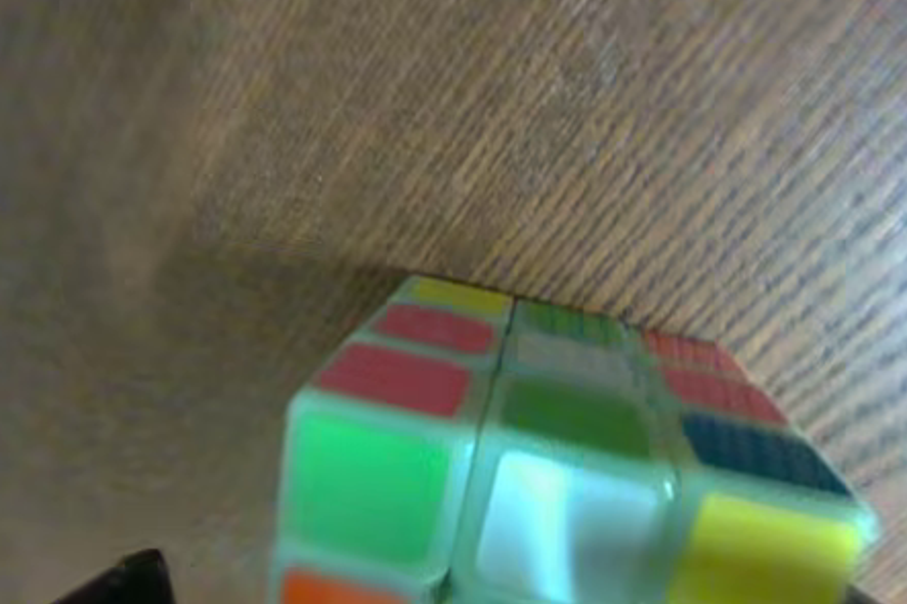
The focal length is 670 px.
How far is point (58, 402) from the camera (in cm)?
13.9
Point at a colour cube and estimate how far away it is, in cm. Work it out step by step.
Position in the image: (572, 533)
Opposite edges: (281, 495), (852, 495)
Apparent size = 852 - 281 = 571 px
Actual size ≈ 5.6 cm
Depth = focal length × actual size / apparent size = 670 × 5.6 / 571 = 6.6 cm
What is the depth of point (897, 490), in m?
0.115
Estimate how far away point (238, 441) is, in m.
0.134
